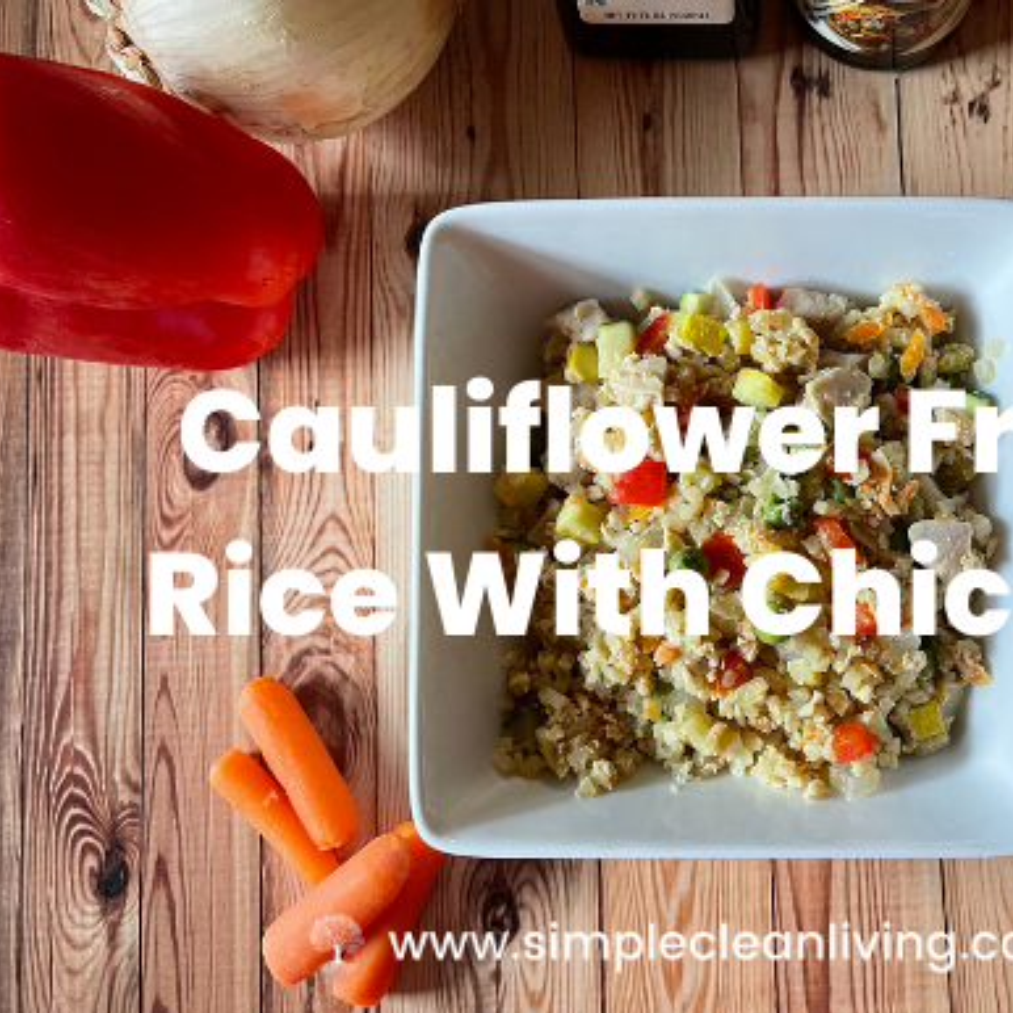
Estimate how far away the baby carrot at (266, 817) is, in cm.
45.0
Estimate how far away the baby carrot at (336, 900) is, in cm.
44.0
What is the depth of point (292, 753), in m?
0.447
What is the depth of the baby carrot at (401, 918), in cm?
44.7
